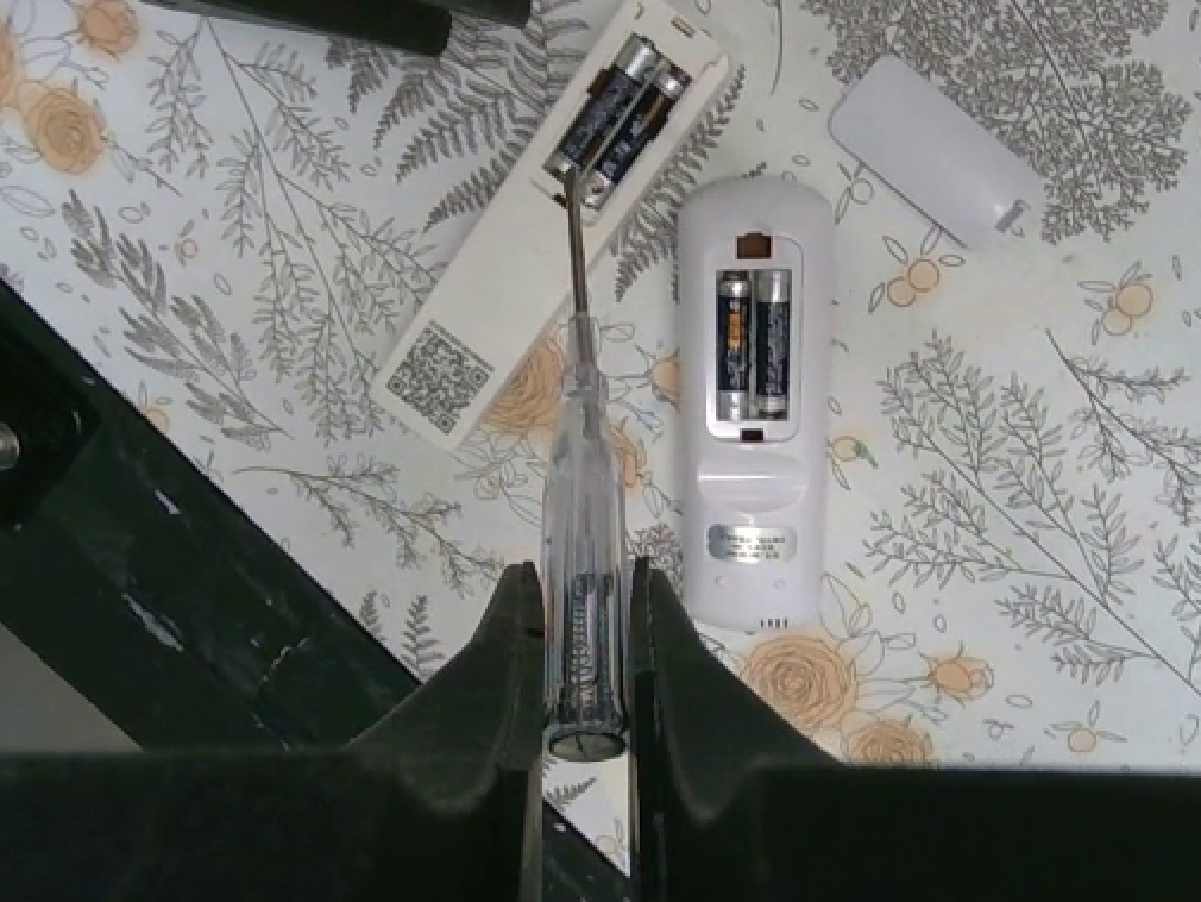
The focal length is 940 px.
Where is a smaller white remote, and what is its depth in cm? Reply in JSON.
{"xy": [755, 236], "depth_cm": 26.8}
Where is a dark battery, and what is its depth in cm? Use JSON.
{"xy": [771, 303], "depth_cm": 27.2}
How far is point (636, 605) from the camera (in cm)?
12.3
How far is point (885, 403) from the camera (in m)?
0.295
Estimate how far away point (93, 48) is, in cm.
30.6
